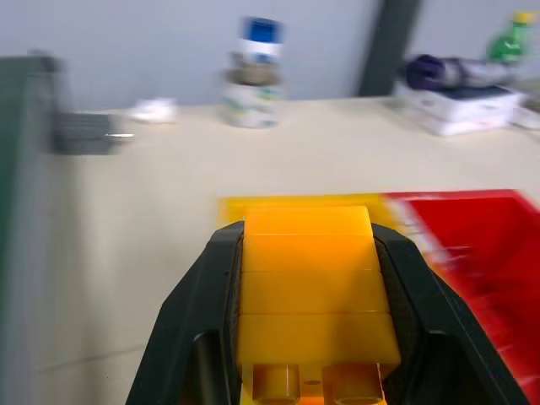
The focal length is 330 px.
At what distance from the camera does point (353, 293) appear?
0.075 m
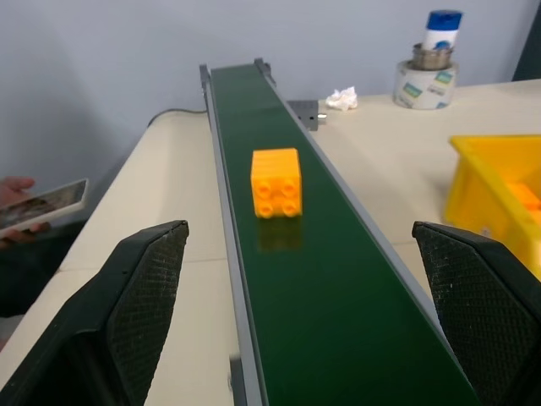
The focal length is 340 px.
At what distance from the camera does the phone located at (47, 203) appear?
0.455 m
